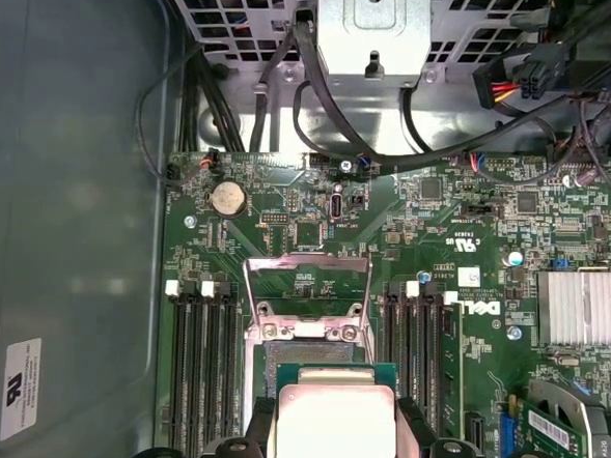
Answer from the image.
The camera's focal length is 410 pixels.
**Identify the one closer to the camera: pixel (20,345) or pixel (131,264).**
pixel (20,345)

**From where this photo was taken, how far away is pixel (61,378)?**
approx. 158 millimetres

**Let me know the depth of pixel (112,21).**
approx. 190 millimetres

